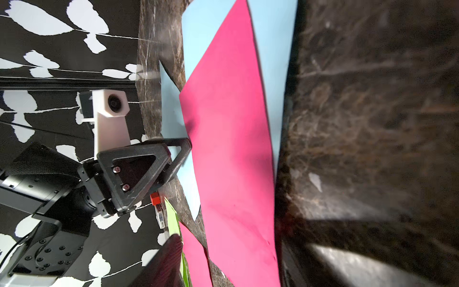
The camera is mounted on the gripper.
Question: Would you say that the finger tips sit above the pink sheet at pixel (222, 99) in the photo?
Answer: no

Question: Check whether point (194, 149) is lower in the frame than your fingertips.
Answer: no

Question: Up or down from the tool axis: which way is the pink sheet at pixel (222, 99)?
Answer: up

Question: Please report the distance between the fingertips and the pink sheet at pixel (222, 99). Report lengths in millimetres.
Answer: 92

